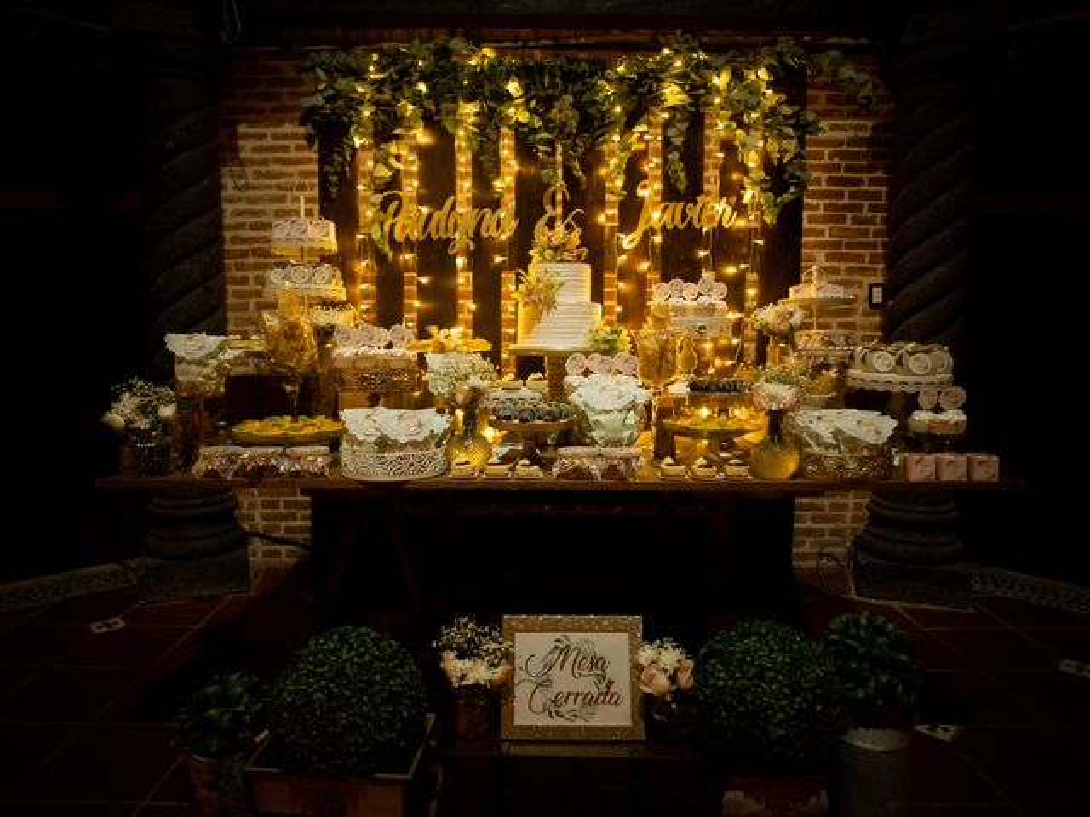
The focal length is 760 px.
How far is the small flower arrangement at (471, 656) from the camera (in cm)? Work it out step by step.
Endpoints: (431, 646), (510, 646)
Real size ≈ 31.7 cm
Size in pixels = 510 − 431 = 79 px
Distance from the camera = focal length × real size / size in pixels = 760 × 31.7 / 79 = 305.0 cm
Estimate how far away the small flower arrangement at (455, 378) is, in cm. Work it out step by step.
Endpoints: (425, 377), (497, 377)
Real size ≈ 36.0 cm
Size in pixels = 497 − 425 = 72 px
Distance from the camera = focal length × real size / size in pixels = 760 × 36.0 / 72 = 380.0 cm
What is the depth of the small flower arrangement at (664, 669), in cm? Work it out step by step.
Endpoints: (665, 638), (665, 701)
Real size ≈ 24.5 cm
Size in pixels = 701 − 638 = 63 px
Distance from the camera = focal length × real size / size in pixels = 760 × 24.5 / 63 = 295.6 cm
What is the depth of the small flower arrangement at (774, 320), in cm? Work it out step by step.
Endpoints: (750, 320), (804, 320)
Real size ≈ 31.3 cm
Size in pixels = 804 − 750 = 54 px
Distance from the camera = focal length × real size / size in pixels = 760 × 31.3 / 54 = 440.5 cm
